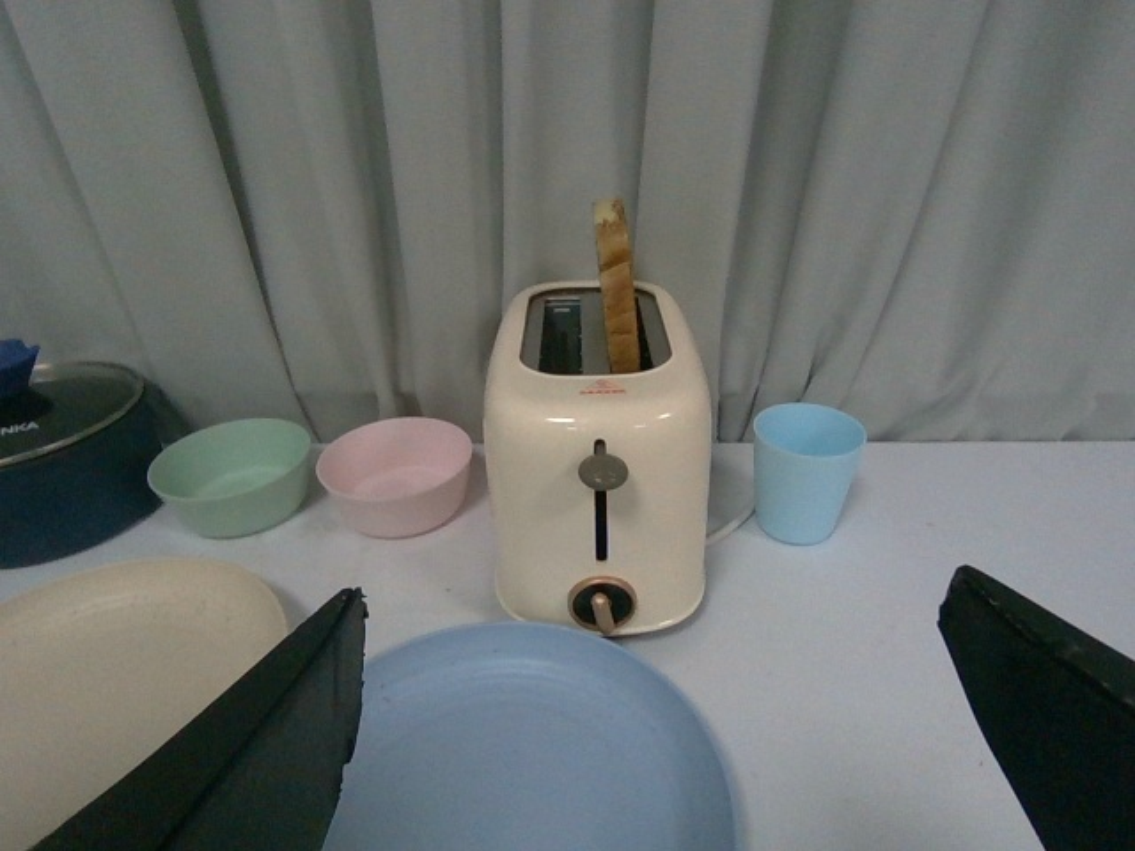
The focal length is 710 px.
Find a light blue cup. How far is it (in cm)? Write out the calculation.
Position in the image: (798, 497)
Endpoints: (810, 405), (810, 543)
Apparent size = 543 - 405 = 138 px
Physical size ~ 9.9 cm
Distance from the camera = focal length * physical size / apparent size = 710 * 9.9 / 138 = 50.9 cm
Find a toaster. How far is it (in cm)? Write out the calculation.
Position in the image: (596, 452)
Endpoints: (486, 458), (710, 458)
Apparent size = 710 - 486 = 224 px
Physical size ~ 11.9 cm
Distance from the camera = focal length * physical size / apparent size = 710 * 11.9 / 224 = 37.7 cm
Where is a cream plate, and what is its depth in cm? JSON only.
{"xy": [116, 651], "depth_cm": 43.2}
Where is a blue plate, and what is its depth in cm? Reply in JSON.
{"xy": [525, 736], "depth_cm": 37.1}
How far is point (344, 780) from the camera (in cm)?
35.1
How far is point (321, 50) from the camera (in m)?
0.446
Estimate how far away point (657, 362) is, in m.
0.398
